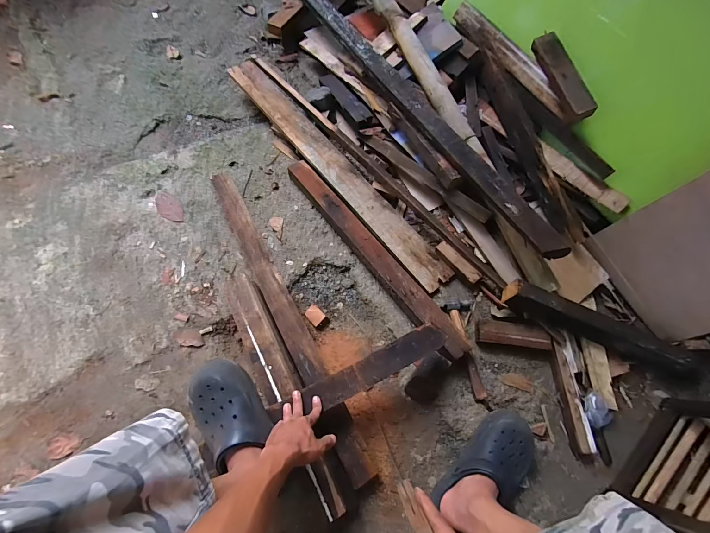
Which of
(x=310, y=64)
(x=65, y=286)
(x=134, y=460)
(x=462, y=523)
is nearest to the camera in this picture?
(x=134, y=460)

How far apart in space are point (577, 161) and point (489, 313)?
1.661 feet

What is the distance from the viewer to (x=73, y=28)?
4.287 feet

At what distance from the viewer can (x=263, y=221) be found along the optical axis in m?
0.946

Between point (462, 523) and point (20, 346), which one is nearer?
point (462, 523)

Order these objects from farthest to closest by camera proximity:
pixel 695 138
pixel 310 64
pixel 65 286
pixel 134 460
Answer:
pixel 310 64, pixel 65 286, pixel 695 138, pixel 134 460

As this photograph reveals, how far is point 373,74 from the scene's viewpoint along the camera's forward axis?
101.5 cm

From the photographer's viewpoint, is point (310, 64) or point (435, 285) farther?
point (310, 64)

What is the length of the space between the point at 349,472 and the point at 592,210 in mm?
924

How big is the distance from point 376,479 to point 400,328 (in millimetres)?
341

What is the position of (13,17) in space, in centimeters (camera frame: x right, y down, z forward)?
(-143.6, -104.3, 132.4)

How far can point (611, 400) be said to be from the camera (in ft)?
2.416

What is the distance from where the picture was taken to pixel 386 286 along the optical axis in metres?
0.850

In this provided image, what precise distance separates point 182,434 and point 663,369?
1.048m

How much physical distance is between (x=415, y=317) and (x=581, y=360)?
0.427 m

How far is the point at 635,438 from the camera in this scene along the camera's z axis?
0.742 metres

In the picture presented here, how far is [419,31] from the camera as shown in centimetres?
103.5

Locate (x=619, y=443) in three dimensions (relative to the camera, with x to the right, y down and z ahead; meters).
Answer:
(0.627, 0.418, 0.745)

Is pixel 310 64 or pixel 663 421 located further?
pixel 310 64

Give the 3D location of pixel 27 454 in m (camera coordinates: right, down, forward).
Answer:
(-0.723, 0.414, 0.695)

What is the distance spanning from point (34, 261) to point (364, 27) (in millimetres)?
1277

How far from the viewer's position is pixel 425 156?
95.6 centimetres

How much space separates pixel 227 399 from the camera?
0.559m
